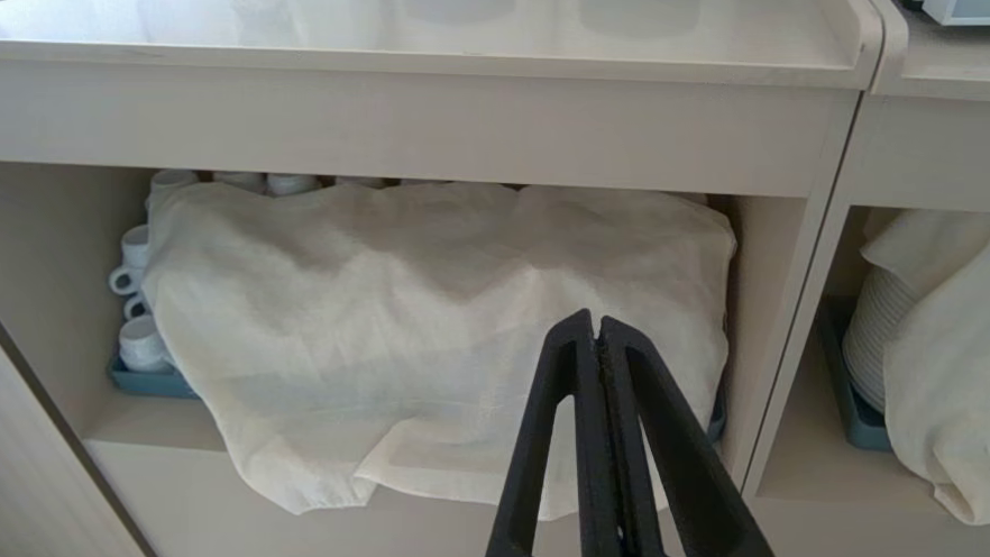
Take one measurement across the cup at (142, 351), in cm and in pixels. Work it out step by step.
True size ≈ 7.2 cm
Edges: (128, 322), (153, 372)
Apparent size = √((153 − 128)² + (372 − 322)²) = 56 px
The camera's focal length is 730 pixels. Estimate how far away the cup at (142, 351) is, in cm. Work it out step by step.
Depth = focal length × true size / apparent size = 730 × 7.2 / 56 = 93.9 cm
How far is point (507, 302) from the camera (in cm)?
81.8
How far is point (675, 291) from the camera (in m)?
0.830
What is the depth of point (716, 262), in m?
0.846
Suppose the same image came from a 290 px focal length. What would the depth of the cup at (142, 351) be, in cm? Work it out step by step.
Depth = focal length × true size / apparent size = 290 × 7.2 / 56 = 37.3 cm
